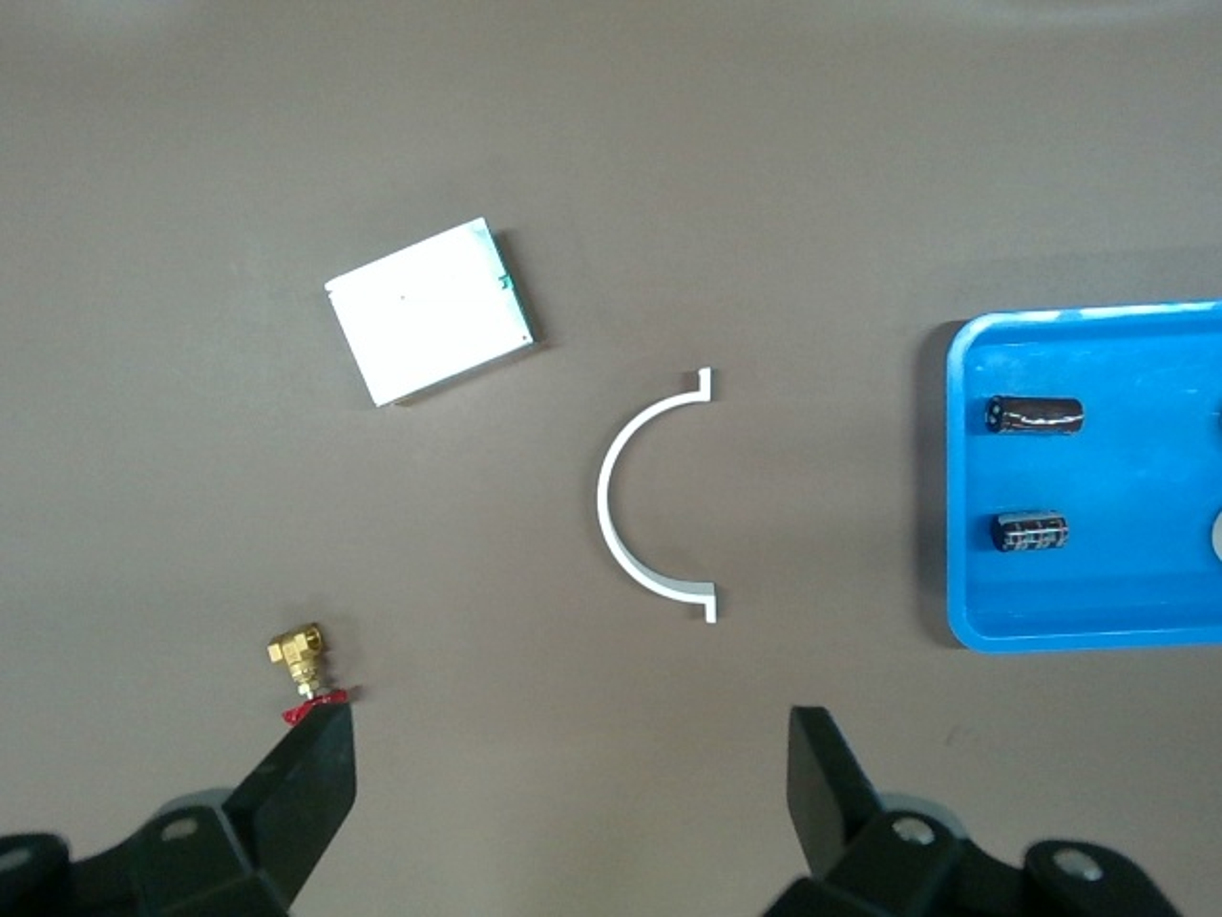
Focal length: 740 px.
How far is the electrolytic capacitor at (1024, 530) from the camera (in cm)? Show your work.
Real size: about 5.5 cm
Edge pixels: (991, 533), (1067, 528)
Size in the image = sqrt((1067 - 991)^2 + (533 - 528)^2) = 76 px
Distance = focal length * real size / size in the image = 740 * 5.5 / 76 = 53.6 cm
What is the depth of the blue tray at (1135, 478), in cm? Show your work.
Real size: about 25.8 cm
Edge pixels: (1084, 310), (1084, 646)
Size in the image = 646 - 310 = 336 px
Distance = focal length * real size / size in the image = 740 * 25.8 / 336 = 56.8 cm
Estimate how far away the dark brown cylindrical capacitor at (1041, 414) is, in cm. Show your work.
Real size: about 7.0 cm
Edge pixels: (986, 413), (1083, 416)
Size in the image = sqrt((1083 - 986)^2 + (416 - 413)^2) = 97 px
Distance = focal length * real size / size in the image = 740 * 7.0 / 97 = 53.4 cm
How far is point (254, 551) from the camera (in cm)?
61.1
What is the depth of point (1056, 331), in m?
0.560
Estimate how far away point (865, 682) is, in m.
0.612
